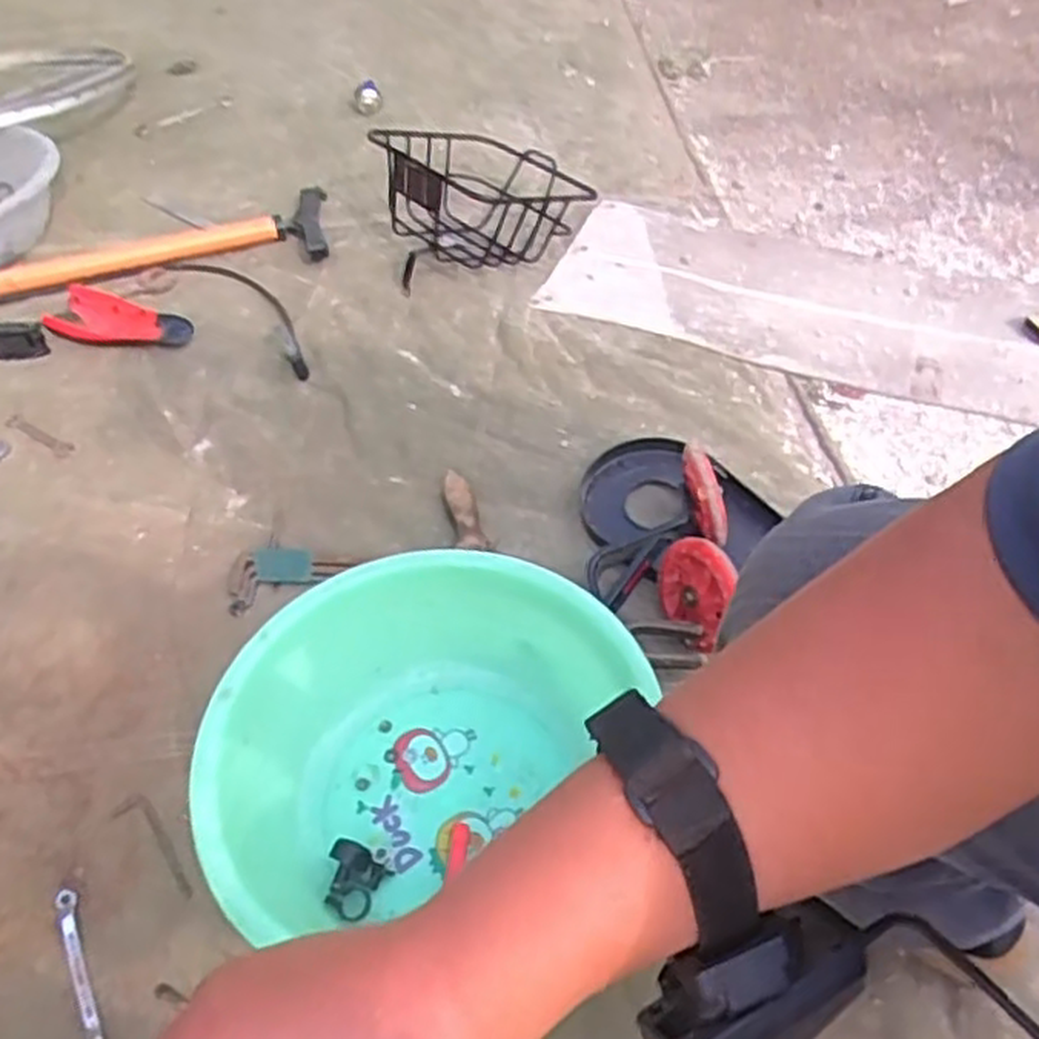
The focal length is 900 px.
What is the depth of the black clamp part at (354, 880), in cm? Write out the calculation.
Edge pixels: (370, 849), (332, 911)
Physical size ≈ 5.9 cm
Apparent size = √((370 − 332)² + (911 − 849)²) = 73 px
Depth = focal length × physical size ÷ apparent size = 900 × 5.9 ÷ 73 = 72.7 cm
